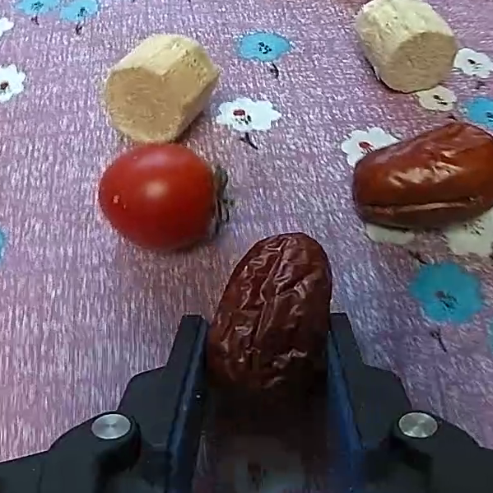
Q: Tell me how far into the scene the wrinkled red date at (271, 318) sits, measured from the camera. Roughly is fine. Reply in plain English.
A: The distance from the camera to the wrinkled red date at (271, 318) comes out to 11 cm.
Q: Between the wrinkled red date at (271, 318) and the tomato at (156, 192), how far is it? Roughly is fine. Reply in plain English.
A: The tomato at (156, 192) and the wrinkled red date at (271, 318) sit about 4 cm from each other.
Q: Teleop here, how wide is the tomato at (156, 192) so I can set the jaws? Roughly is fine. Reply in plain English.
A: For the tomato at (156, 192), the width is 3 cm.
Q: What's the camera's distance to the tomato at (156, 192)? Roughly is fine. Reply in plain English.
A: In camera coordinates, the tomato at (156, 192) has a depth of 13 cm.
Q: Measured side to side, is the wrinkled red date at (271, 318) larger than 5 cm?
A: Nope
